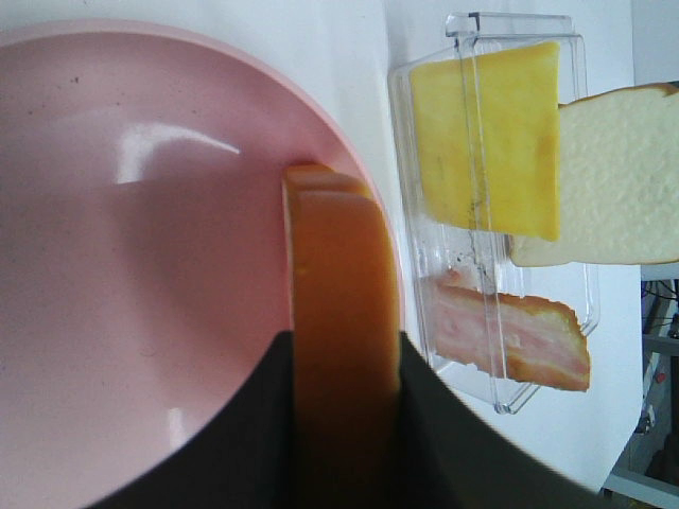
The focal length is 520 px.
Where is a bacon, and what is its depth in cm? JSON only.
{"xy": [543, 344], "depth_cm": 24.1}
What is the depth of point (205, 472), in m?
0.07
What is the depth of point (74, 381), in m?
0.16
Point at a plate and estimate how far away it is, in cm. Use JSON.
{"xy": [150, 138], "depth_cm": 17.3}
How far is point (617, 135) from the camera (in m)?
0.30
